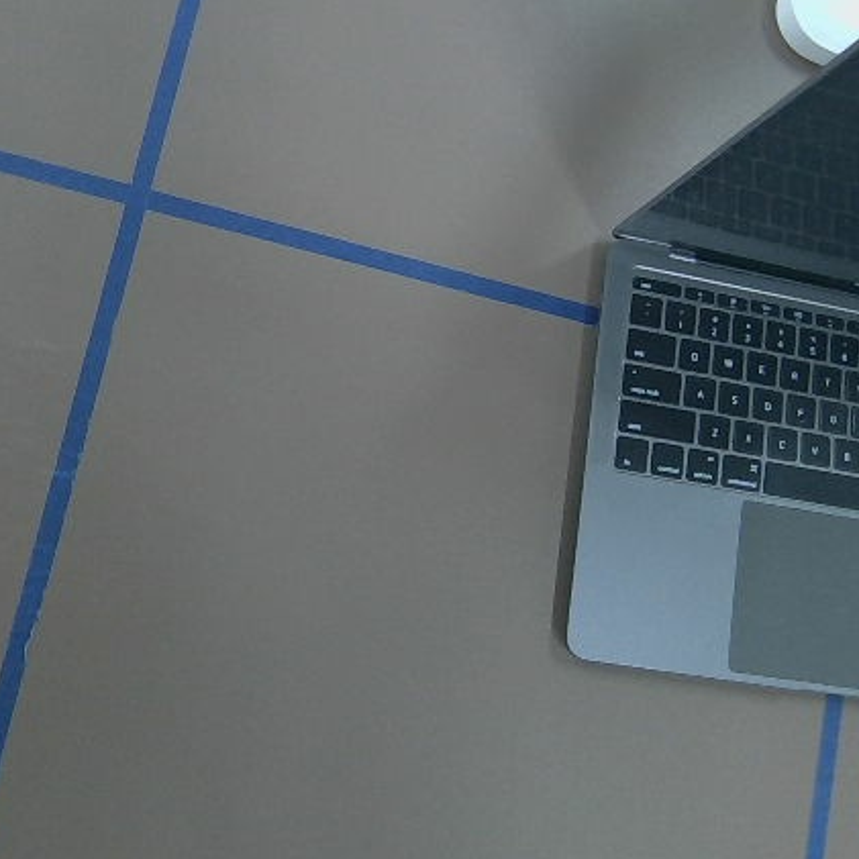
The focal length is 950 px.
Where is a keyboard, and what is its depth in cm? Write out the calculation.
Pixel: (817, 405)
Edge pixels: (796, 499), (827, 306)
Size in pixels = sqrt((827 - 796)**2 + (499 - 306)**2) = 195 px
Physical size ~ 10.7 cm
Distance = focal length * physical size / size in pixels = 950 * 10.7 / 195 = 52.1 cm
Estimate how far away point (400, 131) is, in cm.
48.9
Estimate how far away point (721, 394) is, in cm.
49.2
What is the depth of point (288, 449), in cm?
45.7
